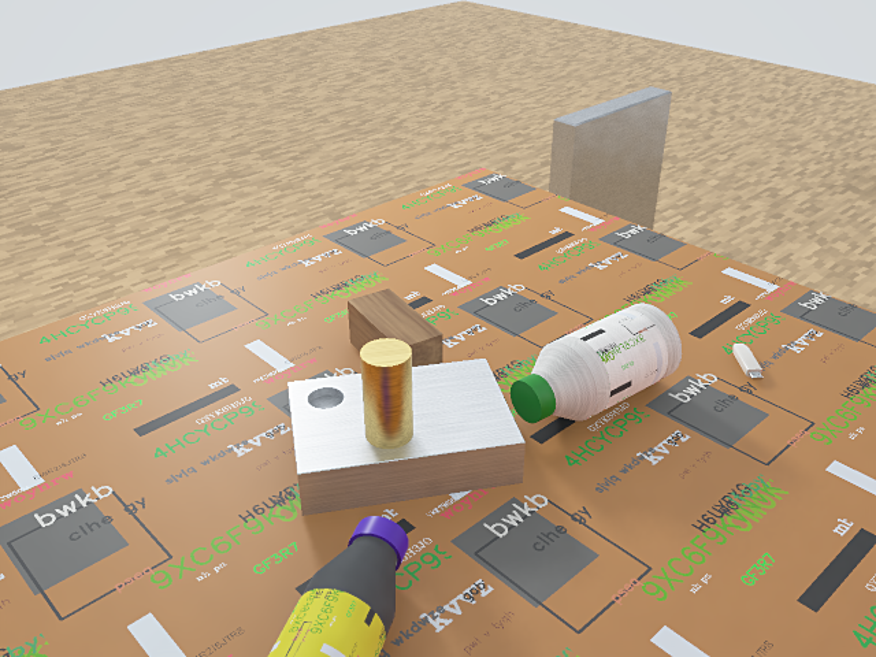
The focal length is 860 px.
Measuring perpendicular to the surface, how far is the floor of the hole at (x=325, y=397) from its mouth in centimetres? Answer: 0.7
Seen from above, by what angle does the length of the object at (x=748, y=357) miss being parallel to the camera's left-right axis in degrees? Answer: 89
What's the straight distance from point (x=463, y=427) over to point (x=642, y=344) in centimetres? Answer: 14.2
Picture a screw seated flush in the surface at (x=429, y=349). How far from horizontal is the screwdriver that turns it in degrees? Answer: 0
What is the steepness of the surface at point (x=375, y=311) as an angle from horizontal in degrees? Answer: 0
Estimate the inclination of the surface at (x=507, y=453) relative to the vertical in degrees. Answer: 0
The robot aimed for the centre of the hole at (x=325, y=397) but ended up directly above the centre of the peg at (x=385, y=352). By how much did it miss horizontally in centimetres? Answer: 5.7
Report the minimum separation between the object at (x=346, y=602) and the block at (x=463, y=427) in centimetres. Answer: 4.3
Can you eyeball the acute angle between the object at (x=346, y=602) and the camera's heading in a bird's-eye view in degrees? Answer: 17
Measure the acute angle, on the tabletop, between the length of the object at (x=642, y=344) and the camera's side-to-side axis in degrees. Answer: 38
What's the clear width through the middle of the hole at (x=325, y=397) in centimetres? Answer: 2.4
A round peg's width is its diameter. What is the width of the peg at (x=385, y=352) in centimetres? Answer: 3.0
